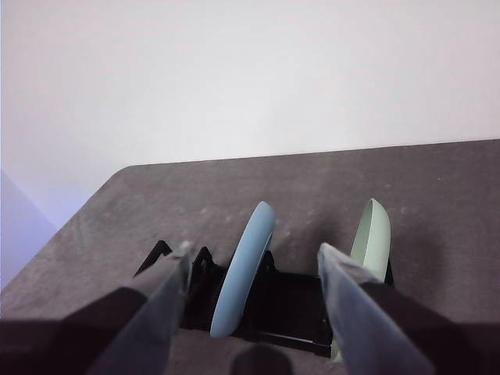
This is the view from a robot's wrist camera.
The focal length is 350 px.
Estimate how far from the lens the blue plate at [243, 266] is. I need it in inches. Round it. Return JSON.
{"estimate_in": 16}

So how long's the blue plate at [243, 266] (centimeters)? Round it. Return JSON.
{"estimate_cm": 18}

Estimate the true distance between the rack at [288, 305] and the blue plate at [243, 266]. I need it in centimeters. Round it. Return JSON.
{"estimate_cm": 17}

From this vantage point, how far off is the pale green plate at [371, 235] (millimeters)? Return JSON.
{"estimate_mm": 357}

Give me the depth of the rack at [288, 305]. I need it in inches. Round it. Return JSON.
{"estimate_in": 21}

